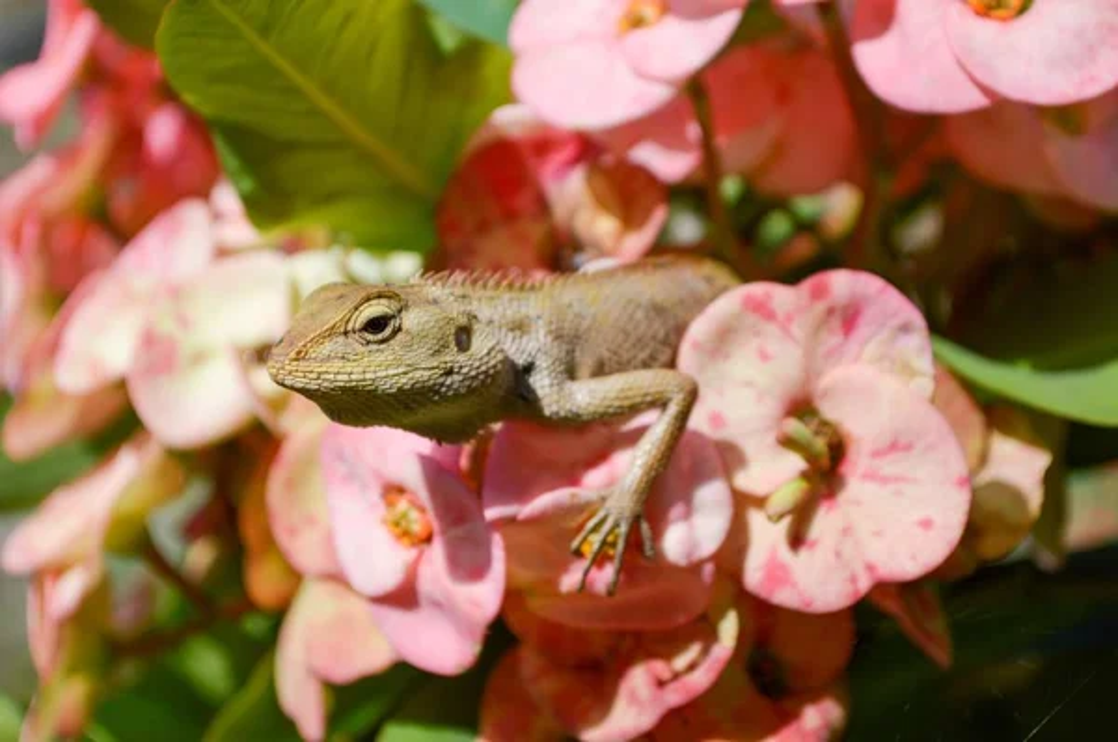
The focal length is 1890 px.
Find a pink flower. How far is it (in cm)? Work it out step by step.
Pixel: (828, 439)
Edges: (783, 286), (869, 588)
Apparent size = √((869 - 783)² + (588 - 286)²) = 314 px
True size ≈ 3.4 cm
Depth = focal length · true size / apparent size = 1890 · 3.4 / 314 = 20.5 cm
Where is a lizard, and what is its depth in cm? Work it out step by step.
Pixel: (513, 362)
Edges: (274, 347), (695, 384)
Apparent size = √((695 - 274)² + (384 - 347)²) = 423 px
True size ≈ 4.6 cm
Depth = focal length · true size / apparent size = 1890 · 4.6 / 423 = 20.6 cm
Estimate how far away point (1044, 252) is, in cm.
24.9
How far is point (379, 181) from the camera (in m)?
0.247
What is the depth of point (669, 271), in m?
0.225
